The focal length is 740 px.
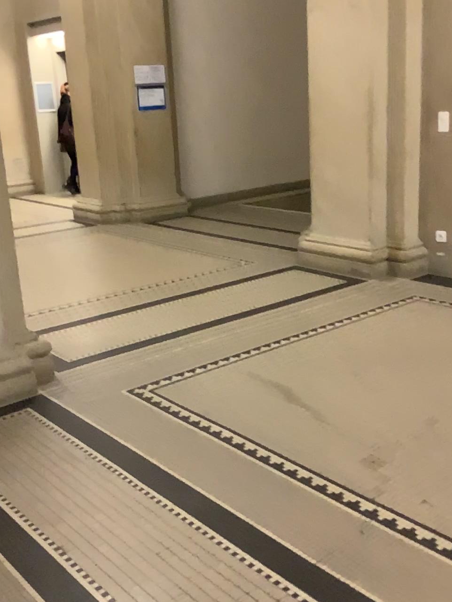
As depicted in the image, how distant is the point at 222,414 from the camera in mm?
3483

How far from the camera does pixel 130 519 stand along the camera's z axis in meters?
2.68

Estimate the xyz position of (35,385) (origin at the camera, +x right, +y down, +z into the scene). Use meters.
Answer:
(-0.99, 0.44, 3.88)

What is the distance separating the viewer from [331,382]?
377 cm

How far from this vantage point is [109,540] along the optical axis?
255 centimetres

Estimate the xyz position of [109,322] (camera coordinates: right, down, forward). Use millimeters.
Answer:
(-756, 138, 4831)

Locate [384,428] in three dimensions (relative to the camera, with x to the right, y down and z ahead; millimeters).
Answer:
(694, 556, 3280)

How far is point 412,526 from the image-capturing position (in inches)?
100

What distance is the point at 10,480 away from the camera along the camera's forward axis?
2977mm

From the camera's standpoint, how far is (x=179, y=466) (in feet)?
9.96

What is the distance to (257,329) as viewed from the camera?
4584mm

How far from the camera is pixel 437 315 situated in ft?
15.3

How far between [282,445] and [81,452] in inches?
33.9

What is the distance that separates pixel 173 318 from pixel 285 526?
7.87ft
